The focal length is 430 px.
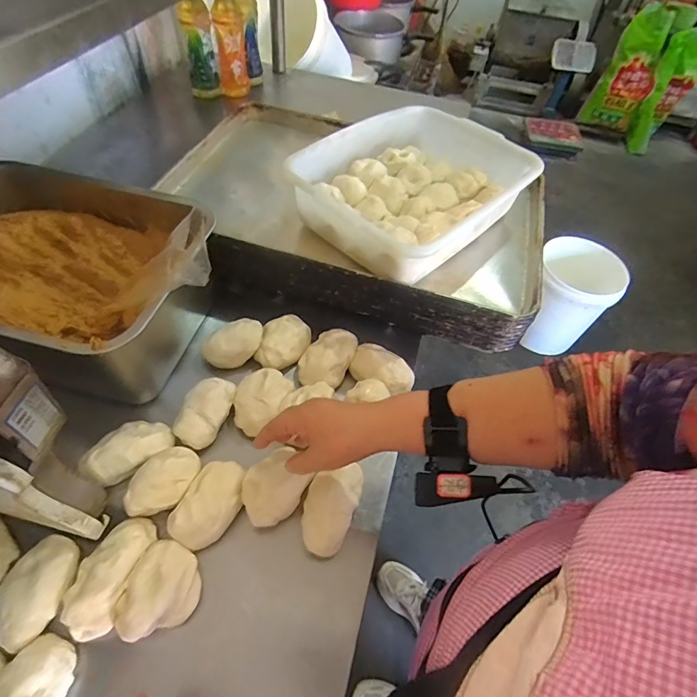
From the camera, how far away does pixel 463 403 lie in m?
0.362

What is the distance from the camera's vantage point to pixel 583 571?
22.8cm

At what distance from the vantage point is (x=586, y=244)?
63.05 inches

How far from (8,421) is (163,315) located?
0.992 feet

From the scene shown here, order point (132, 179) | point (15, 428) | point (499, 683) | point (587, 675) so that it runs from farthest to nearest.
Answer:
point (132, 179) > point (15, 428) > point (499, 683) > point (587, 675)

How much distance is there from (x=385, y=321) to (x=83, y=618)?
48.6 cm

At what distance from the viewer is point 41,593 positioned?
1.262ft

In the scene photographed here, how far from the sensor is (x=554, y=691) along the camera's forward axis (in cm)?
19.4

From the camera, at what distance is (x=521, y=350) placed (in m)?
1.735

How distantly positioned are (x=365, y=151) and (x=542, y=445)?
57.6 centimetres

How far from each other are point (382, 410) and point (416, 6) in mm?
2600

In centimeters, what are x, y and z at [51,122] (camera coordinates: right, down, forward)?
(-61.3, -46.7, 87.7)

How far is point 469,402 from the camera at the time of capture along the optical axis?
36.0 cm

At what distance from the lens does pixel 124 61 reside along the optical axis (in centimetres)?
99.7

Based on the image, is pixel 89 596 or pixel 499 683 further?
pixel 89 596

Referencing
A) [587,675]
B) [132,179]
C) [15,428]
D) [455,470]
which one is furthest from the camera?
[132,179]

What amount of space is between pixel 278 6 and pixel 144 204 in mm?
810

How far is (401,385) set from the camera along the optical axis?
1.849 ft

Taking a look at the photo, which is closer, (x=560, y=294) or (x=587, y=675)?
(x=587, y=675)

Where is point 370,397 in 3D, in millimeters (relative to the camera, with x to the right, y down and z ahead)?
(27, 61, 535)

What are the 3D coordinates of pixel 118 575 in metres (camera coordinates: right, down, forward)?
(-0.214, 0.211, 0.396)

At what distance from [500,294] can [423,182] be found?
0.230m

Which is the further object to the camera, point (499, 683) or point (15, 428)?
point (15, 428)
